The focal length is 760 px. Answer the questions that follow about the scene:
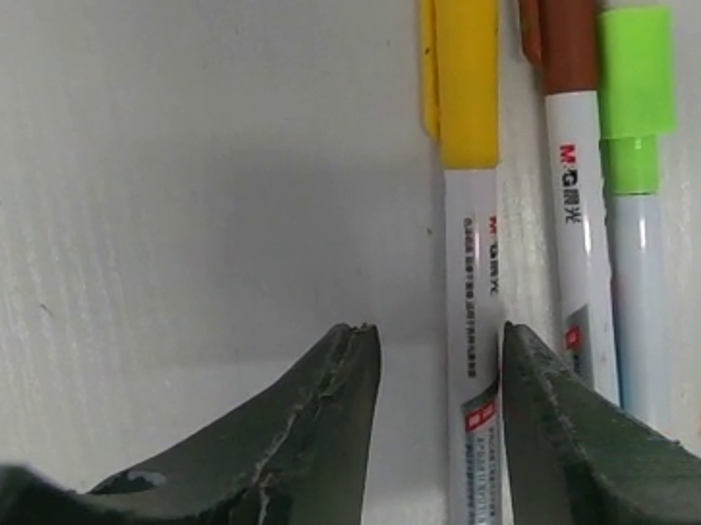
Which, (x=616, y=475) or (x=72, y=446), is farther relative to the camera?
(x=72, y=446)

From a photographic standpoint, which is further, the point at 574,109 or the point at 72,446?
the point at 72,446

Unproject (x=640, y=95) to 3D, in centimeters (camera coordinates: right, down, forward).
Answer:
(5.3, -3.1, 13.3)

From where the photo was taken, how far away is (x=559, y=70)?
136mm

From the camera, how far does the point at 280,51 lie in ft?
0.48

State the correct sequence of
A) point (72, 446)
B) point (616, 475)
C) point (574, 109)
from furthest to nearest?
point (72, 446)
point (574, 109)
point (616, 475)

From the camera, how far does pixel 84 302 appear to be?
154 mm

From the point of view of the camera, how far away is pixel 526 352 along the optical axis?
0.393 ft

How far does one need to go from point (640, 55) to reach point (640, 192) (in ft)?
0.08

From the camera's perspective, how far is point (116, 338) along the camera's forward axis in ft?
0.51

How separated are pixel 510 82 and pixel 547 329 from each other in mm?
50

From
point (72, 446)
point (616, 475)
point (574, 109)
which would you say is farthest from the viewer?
point (72, 446)

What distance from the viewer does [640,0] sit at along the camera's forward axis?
0.13 meters

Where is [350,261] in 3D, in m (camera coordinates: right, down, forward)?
(0.000, 0.000, 0.151)

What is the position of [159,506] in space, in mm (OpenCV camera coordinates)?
(-10, 13, 42)

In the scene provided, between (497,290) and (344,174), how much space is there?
37 mm

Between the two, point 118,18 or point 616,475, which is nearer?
point 616,475

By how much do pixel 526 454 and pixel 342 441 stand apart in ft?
0.08

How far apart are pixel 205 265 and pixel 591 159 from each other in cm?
7.7

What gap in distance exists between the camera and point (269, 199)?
0.491 feet

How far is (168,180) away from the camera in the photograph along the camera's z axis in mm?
150

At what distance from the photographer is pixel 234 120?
0.15 meters

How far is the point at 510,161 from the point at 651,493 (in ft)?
0.29
